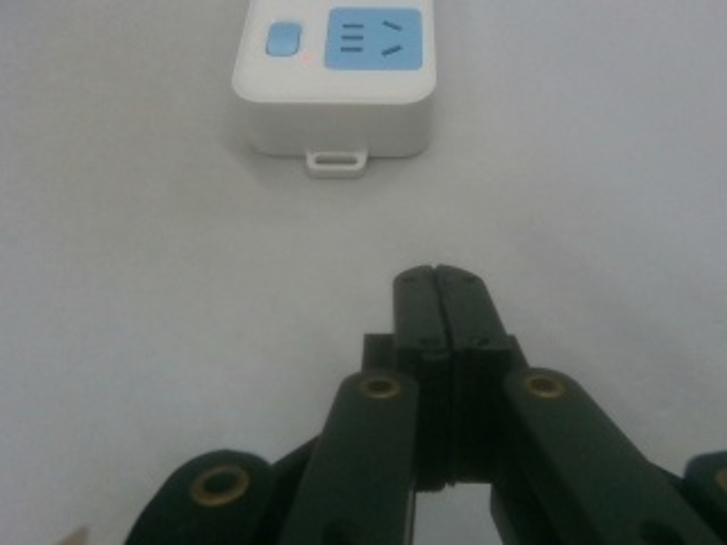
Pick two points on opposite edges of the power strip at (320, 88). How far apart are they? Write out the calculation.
True size ≈ 6.7 cm
Opposite edges: (235, 88), (435, 88)
Apparent size = 435 - 235 = 200 px
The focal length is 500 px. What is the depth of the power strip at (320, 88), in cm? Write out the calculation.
Depth = focal length * true size / apparent size = 500 * 6.7 / 200 = 16.8 cm
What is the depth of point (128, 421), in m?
0.141
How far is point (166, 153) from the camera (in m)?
0.188
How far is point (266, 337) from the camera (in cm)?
15.4
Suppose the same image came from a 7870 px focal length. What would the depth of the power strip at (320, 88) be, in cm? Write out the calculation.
Depth = focal length * true size / apparent size = 7870 * 6.7 / 200 = 263.6 cm
